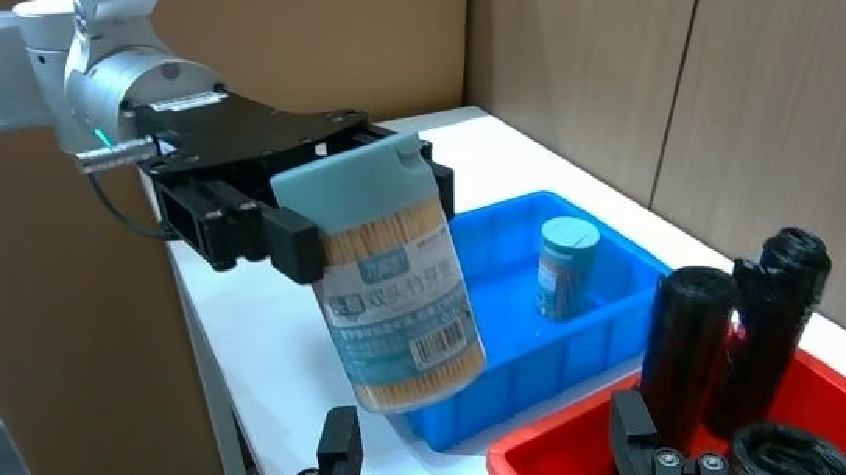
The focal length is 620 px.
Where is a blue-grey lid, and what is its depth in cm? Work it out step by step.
Location: (346, 189)
Opposite edges: (290, 209), (428, 163)
Apparent span = sqrt((428 - 290)**2 + (209 - 163)**2) = 145 px
Actual span ~ 4.3 cm
Depth = focal length * actual span / apparent span = 620 * 4.3 / 145 = 18.4 cm
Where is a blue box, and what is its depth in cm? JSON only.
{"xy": [538, 355], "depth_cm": 42.7}
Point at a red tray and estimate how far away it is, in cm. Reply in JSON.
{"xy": [552, 466], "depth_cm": 37.2}
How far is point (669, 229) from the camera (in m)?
0.692
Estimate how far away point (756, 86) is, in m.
0.574
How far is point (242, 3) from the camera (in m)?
0.734
